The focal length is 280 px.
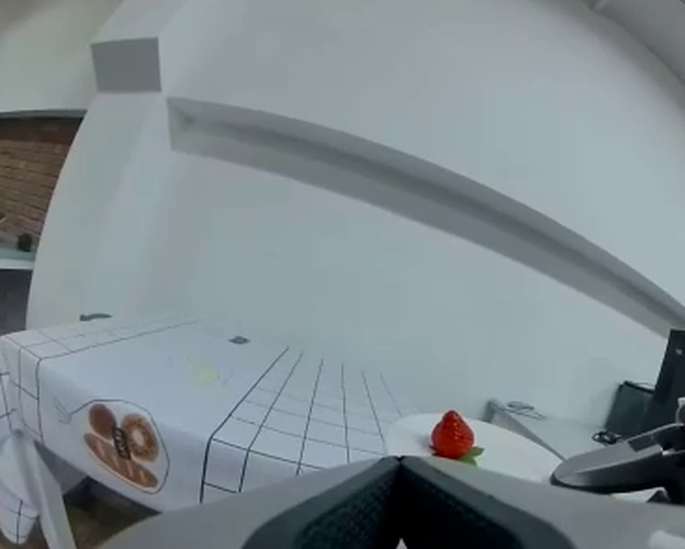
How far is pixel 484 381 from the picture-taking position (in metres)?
0.937

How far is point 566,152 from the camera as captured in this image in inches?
33.23

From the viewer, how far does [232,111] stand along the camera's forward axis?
0.955m

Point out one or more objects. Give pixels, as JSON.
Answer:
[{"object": "plate", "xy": [506, 450]}, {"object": "strawberry", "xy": [454, 434]}]

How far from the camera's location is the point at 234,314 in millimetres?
1009

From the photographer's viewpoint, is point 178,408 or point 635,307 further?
point 635,307

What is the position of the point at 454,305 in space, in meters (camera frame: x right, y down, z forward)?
(0.407, 0.106, 0.969)

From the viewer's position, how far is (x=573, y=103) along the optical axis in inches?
33.73

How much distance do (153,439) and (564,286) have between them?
134.9 centimetres

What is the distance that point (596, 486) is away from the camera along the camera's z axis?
0.098 m

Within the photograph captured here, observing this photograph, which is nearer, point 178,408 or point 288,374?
point 178,408

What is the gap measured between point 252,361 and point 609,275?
4.829 feet

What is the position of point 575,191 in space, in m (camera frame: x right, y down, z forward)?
(0.843, -0.354, 0.831)

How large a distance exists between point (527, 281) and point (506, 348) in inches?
11.25

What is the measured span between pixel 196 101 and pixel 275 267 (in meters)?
0.668

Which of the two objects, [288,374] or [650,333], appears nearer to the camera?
[288,374]

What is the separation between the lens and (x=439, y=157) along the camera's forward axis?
0.865 m

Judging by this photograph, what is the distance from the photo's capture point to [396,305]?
0.980 m
